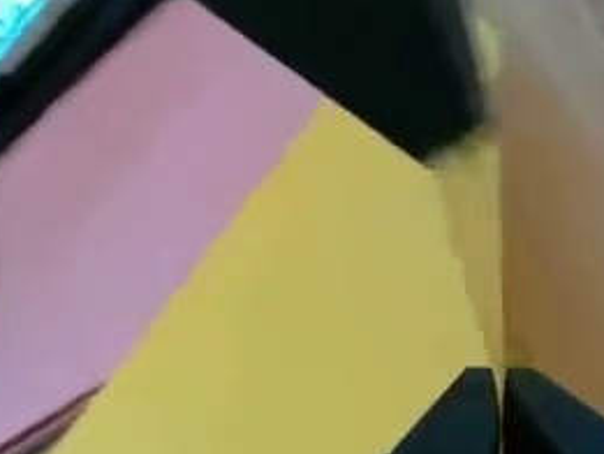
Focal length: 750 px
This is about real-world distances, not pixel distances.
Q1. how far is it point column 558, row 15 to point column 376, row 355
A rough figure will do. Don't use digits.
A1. Thirteen centimetres

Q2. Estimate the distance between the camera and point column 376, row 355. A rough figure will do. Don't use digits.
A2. Twenty-four centimetres

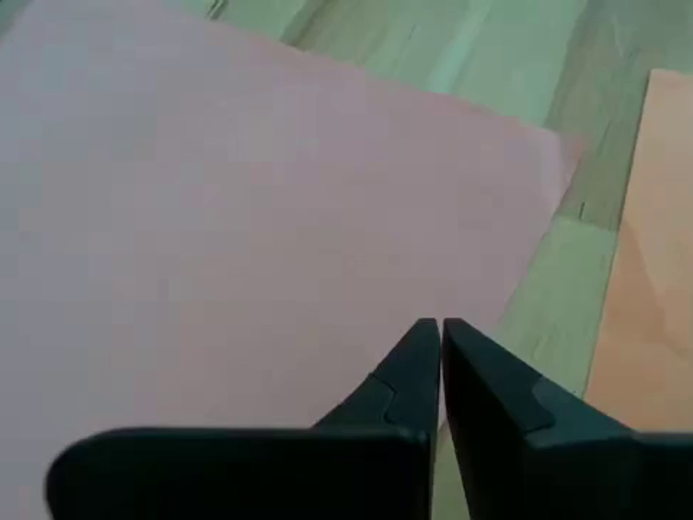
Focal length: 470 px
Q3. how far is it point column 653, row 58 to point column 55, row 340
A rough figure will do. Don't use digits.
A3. Twenty-four centimetres

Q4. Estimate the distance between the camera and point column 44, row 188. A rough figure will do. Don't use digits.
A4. Twenty-one centimetres

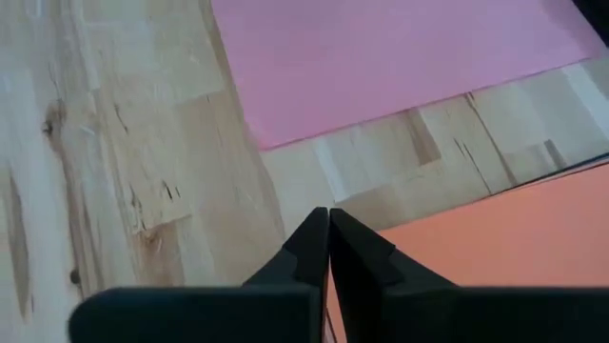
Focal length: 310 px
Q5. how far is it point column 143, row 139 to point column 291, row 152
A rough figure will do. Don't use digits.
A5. Eleven centimetres

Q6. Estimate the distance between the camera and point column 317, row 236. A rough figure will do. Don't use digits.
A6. Eight centimetres

